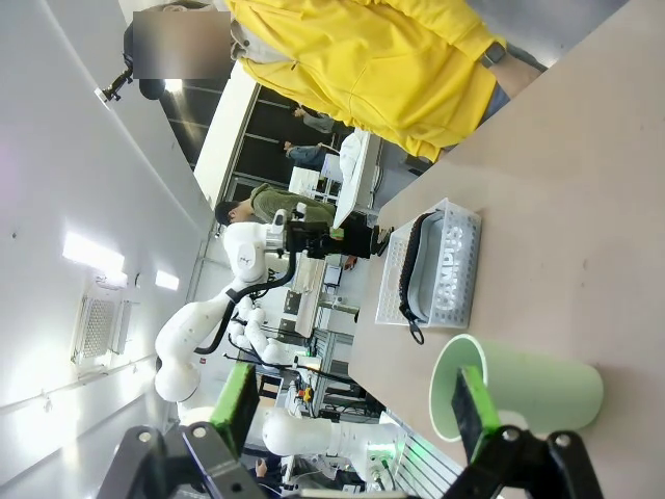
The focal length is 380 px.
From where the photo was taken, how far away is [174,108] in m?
5.065

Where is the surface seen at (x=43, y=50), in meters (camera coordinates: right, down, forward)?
(-1.519, -1.088, 1.318)

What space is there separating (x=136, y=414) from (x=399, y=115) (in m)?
4.398

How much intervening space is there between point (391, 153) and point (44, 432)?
358.4cm

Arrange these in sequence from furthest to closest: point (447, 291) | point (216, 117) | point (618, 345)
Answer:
1. point (216, 117)
2. point (447, 291)
3. point (618, 345)

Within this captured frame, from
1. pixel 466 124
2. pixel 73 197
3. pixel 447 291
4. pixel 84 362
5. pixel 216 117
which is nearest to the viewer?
pixel 447 291

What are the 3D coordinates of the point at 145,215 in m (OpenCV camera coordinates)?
(-1.824, -0.414, 3.343)

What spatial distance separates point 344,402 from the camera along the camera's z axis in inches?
101.23

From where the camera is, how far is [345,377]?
236.7cm

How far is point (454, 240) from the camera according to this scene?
588 millimetres

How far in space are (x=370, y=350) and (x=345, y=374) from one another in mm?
1464

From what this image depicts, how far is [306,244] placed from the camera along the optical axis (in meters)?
1.043

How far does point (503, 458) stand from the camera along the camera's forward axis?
84mm

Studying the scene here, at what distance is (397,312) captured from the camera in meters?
0.820

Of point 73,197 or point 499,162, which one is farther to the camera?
point 73,197

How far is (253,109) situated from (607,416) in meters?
6.499

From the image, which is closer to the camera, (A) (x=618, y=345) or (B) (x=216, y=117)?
(A) (x=618, y=345)

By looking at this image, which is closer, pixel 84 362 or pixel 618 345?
pixel 618 345

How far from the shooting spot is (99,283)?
2603 millimetres

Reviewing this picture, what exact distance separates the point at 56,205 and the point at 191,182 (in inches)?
103.72

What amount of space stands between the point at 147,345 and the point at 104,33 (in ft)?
10.932

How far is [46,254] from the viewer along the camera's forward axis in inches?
72.85

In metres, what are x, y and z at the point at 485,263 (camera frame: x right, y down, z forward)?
(0.243, 0.009, 0.564)
